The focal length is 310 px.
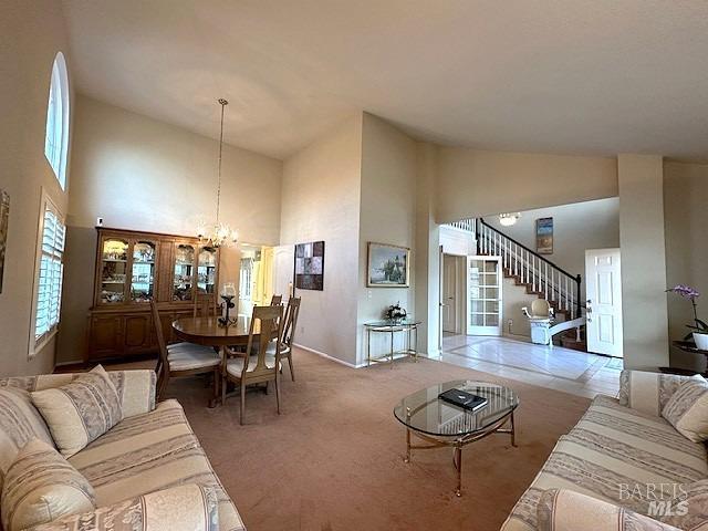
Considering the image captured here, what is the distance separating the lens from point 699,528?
34.5 inches

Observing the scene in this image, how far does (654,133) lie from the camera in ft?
10.2

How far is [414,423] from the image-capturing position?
2.04 m

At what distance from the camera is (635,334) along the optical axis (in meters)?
3.58

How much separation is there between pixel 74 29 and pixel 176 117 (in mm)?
1887

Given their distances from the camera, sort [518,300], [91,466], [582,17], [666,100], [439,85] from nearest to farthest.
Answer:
1. [91,466]
2. [582,17]
3. [666,100]
4. [439,85]
5. [518,300]

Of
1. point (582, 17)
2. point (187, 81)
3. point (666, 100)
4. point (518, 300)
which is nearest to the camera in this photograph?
point (582, 17)

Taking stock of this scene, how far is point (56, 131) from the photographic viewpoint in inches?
144

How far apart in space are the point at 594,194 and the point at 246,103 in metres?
5.01

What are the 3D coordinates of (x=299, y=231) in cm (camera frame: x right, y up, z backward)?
(-108, 67, -613)

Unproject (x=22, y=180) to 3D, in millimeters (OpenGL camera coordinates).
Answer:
(-2374, 606, -2223)

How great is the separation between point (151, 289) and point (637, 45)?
20.4 feet

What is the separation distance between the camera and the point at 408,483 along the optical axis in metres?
2.02

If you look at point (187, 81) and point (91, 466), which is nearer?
point (91, 466)

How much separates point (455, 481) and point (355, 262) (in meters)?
3.14

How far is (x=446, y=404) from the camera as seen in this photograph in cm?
234

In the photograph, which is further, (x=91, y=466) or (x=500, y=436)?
(x=500, y=436)

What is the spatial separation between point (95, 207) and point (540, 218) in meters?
9.64

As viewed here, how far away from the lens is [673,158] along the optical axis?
3594mm

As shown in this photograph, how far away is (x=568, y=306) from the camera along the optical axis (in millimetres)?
7148

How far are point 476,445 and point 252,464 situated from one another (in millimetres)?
1739

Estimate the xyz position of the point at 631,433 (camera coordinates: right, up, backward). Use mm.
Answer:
(1604, -970, -1796)

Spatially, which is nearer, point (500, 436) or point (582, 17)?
point (582, 17)
